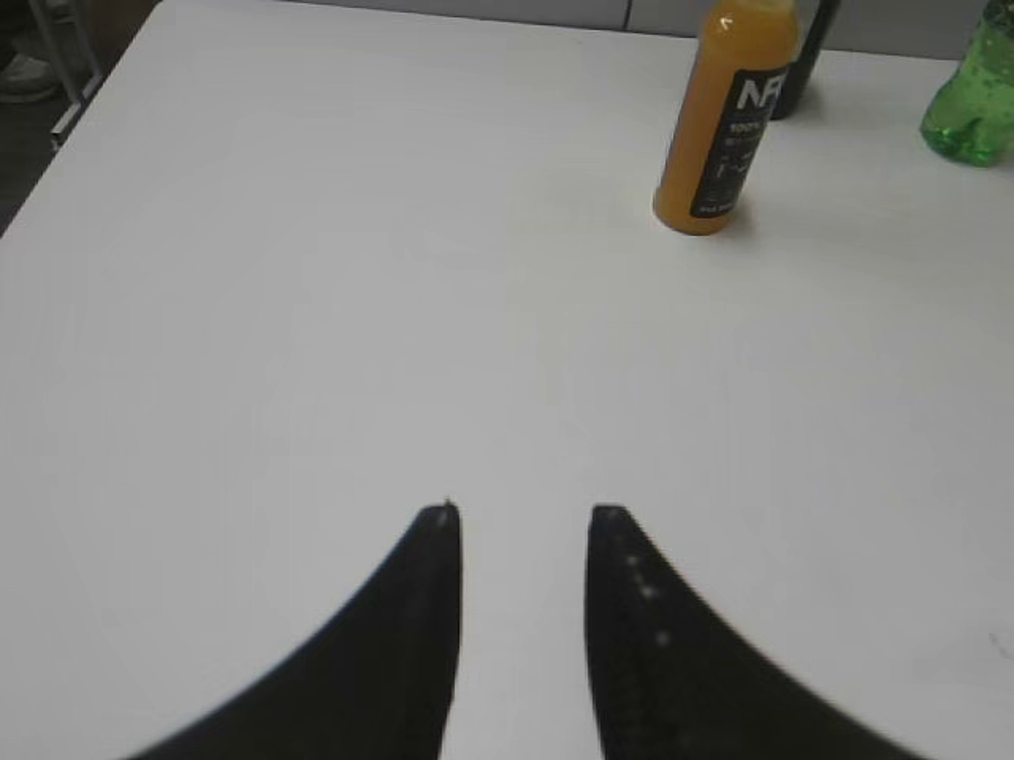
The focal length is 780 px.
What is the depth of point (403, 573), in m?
0.095
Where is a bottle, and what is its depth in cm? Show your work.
Pixel: (748, 35)
Edge pixels: (684, 101), (765, 124)
Size in pixels = sqrt((765 - 684)^2 + (124 - 101)^2) = 84 px
Physical size: about 4.5 cm
Distance = focal length * physical size / size in pixels = 780 * 4.5 / 84 = 41.8 cm
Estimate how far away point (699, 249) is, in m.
0.476
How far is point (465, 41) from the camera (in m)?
0.625
